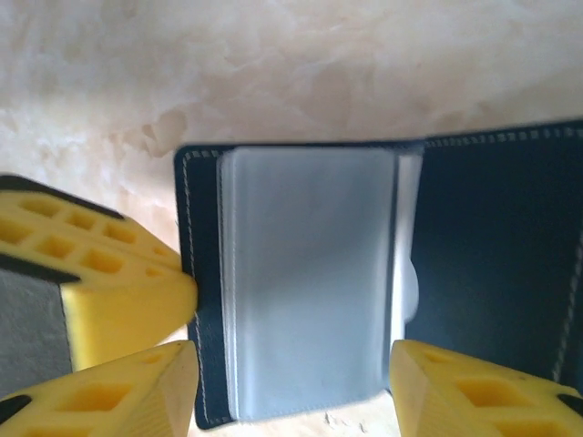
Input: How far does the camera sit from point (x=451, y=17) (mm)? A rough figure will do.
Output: 125
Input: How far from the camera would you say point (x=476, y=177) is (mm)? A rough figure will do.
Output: 105
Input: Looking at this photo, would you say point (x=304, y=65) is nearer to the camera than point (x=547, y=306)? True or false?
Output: false
